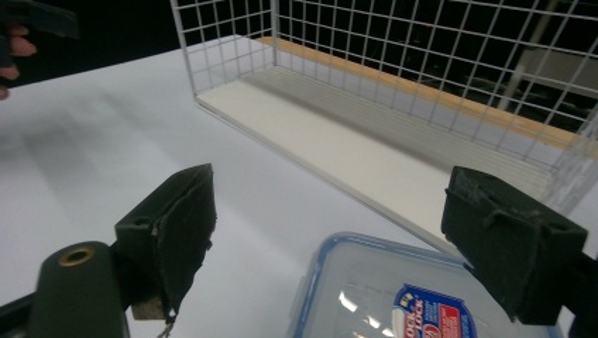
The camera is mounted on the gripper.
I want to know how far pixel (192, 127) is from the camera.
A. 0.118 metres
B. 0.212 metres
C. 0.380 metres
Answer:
C
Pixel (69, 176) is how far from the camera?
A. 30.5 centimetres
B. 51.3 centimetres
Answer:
A
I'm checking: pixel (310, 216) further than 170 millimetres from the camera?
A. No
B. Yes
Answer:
B
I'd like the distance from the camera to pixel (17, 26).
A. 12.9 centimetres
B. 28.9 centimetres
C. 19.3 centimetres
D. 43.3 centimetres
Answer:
B
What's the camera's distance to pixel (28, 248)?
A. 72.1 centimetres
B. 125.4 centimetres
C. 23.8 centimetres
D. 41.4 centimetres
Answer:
C
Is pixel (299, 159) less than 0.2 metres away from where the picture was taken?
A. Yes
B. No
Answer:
B
